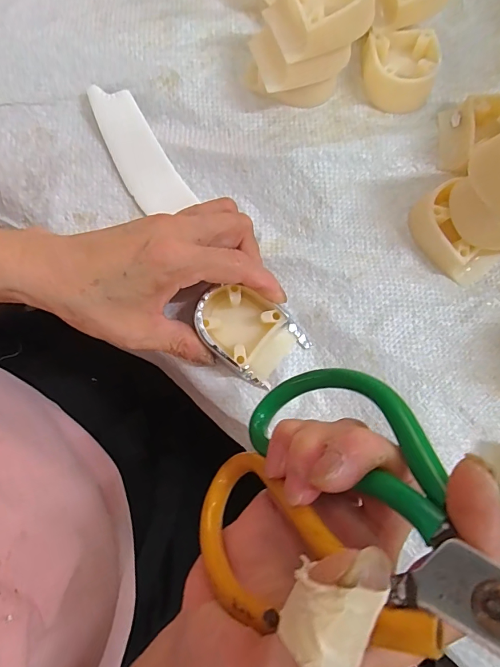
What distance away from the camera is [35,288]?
20.4 cm

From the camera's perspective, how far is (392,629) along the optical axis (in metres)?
0.11

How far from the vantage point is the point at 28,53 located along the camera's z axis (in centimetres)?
27.6

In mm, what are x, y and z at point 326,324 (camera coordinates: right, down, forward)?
(48, -6, 251)

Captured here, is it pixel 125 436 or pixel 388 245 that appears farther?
pixel 125 436

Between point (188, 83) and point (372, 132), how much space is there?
0.13 metres

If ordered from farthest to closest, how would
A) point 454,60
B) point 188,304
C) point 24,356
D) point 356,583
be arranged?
point 24,356
point 454,60
point 188,304
point 356,583

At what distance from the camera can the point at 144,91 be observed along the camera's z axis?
0.28 metres

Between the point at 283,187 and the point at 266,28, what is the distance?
107 millimetres

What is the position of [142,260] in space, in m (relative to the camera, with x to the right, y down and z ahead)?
(-0.053, -0.036, 0.199)

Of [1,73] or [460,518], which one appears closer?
[460,518]

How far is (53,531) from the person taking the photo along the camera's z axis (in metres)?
0.21

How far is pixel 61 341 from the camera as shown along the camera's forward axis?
1.135 feet

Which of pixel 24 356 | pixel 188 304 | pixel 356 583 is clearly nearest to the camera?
pixel 356 583

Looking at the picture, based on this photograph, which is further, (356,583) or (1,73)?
(1,73)

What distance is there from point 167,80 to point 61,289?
17.8 centimetres

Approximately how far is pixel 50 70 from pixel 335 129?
0.20 m

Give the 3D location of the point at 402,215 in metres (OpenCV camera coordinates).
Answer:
(0.103, -0.080, 0.268)

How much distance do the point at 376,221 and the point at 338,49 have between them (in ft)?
0.35

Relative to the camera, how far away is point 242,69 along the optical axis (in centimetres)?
28.6

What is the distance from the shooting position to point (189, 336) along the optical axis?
237mm

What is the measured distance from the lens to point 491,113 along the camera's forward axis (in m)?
0.26

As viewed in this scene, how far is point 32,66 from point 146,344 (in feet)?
0.72
